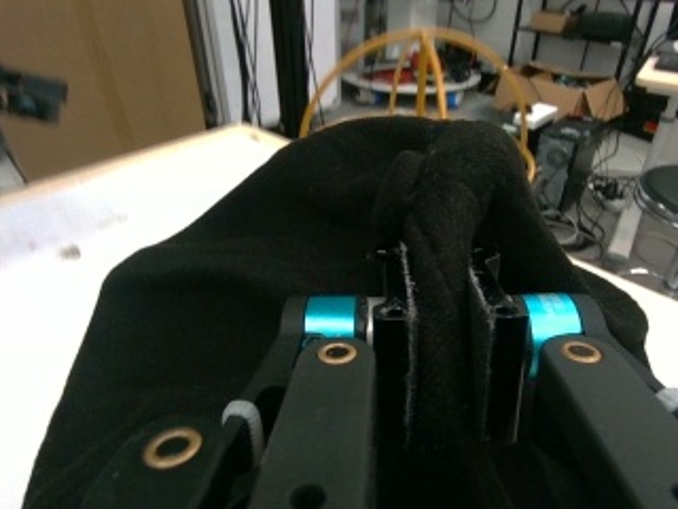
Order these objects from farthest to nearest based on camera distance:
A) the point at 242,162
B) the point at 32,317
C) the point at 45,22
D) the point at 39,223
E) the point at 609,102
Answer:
the point at 609,102
the point at 45,22
the point at 242,162
the point at 39,223
the point at 32,317

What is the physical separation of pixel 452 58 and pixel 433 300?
3.433m

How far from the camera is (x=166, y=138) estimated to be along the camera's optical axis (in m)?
2.090

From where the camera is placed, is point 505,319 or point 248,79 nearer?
point 505,319

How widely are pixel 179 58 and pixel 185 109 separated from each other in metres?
0.209

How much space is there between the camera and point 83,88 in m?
1.812

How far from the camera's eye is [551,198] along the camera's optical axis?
1730 mm

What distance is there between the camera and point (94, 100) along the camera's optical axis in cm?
185.0

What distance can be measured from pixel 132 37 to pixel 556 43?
2503mm

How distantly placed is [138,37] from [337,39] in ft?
3.702

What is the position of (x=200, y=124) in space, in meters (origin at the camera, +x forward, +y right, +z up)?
(2.158, -0.626, 0.594)

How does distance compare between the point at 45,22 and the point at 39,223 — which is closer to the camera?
the point at 39,223

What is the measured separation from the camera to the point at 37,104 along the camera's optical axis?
0.459 m

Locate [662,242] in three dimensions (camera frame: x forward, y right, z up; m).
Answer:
(1.611, 1.207, 0.044)

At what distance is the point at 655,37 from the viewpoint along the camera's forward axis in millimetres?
2491

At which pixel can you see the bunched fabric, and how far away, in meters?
(441, 278), 0.091 meters

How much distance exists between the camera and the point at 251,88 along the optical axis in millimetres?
1426

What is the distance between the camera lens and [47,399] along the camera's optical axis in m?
0.379
